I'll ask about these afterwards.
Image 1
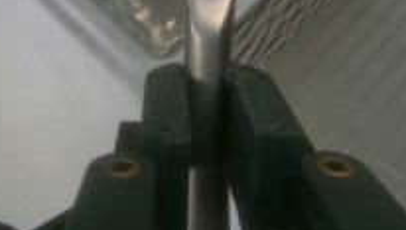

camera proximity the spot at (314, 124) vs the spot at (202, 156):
the spot at (202, 156)
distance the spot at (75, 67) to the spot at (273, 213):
195mm
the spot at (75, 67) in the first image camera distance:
246mm
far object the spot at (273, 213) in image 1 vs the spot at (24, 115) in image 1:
the spot at (24, 115) in image 1
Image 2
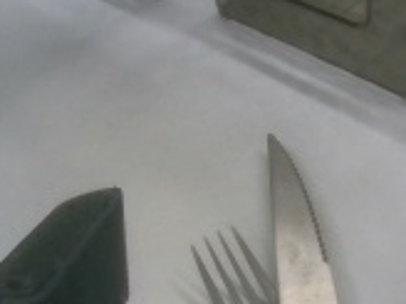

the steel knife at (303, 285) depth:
182mm
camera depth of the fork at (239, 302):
192mm
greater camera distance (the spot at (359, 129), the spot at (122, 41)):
the spot at (122, 41)
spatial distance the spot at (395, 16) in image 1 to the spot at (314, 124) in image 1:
79mm
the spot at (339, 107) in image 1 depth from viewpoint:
230mm
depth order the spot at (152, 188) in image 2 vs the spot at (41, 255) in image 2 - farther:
the spot at (152, 188) in image 2
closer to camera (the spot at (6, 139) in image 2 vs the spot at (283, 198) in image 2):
the spot at (283, 198) in image 2
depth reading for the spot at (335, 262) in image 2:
201mm
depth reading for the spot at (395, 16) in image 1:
242mm
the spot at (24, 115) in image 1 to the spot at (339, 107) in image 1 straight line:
173mm
